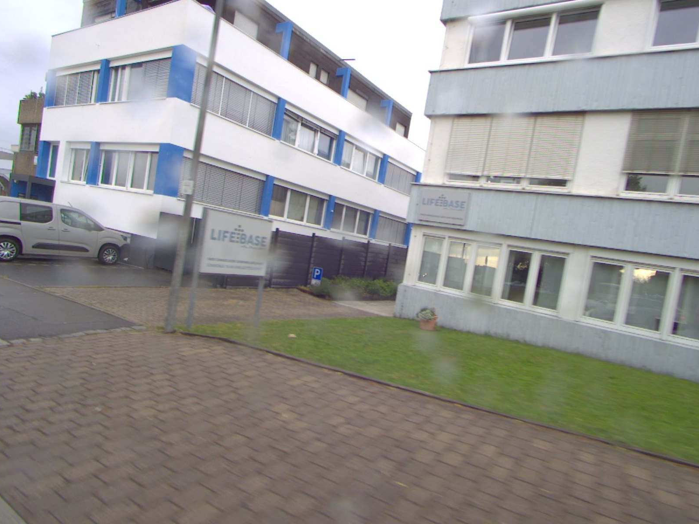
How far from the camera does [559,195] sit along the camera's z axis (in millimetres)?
10847

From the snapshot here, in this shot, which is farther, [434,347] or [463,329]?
[463,329]

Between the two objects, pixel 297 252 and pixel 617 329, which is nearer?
pixel 617 329

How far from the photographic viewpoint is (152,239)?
50.6 ft

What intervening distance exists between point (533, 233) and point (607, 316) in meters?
2.66

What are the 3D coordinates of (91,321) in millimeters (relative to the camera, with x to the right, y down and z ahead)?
(-4035, 905, 6928)

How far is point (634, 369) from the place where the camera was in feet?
31.0

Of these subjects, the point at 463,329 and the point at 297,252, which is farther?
the point at 297,252

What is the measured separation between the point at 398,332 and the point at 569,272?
4776 millimetres

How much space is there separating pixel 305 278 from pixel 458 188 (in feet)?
20.4

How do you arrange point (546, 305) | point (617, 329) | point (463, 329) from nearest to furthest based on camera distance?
point (617, 329), point (546, 305), point (463, 329)

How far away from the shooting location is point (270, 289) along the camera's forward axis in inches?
569

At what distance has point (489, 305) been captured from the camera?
38.8 ft

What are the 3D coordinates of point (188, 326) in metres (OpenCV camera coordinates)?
(-2.61, 1.01, 7.12)

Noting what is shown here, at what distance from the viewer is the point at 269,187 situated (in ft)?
61.8

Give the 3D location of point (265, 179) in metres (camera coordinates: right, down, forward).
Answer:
(-3.59, -3.41, 18.75)

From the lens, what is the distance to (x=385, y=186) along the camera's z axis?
2604 centimetres

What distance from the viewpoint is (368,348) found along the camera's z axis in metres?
7.71

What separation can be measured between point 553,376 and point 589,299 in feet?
15.3

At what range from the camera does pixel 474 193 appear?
12.1m

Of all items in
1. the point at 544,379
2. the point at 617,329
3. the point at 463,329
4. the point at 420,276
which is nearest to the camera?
the point at 544,379

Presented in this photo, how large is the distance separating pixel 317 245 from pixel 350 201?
315 inches

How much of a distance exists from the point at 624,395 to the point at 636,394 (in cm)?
38
